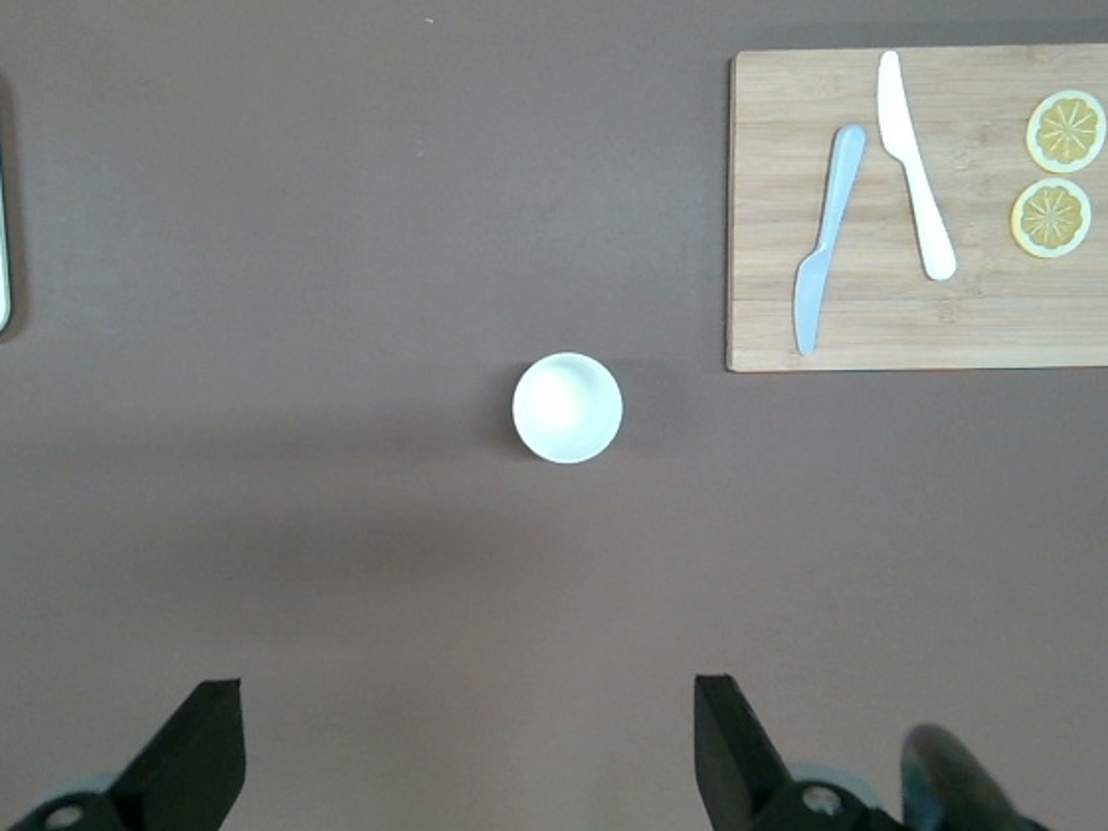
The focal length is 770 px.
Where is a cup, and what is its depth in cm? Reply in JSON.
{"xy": [568, 406], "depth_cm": 59.8}
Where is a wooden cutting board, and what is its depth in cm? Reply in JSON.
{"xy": [1014, 309], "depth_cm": 58.7}
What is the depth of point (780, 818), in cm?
10.2
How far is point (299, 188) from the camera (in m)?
0.593
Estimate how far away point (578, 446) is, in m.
0.561
